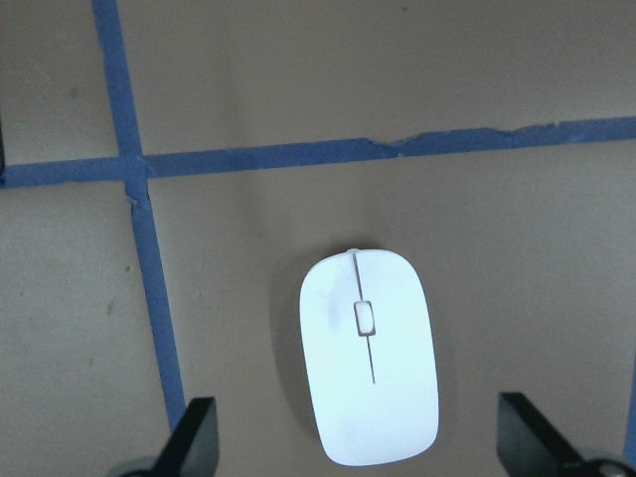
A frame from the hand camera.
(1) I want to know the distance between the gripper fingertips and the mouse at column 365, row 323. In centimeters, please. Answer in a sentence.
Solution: The gap between the jaw tips and the mouse at column 365, row 323 is about 4.5 centimeters.
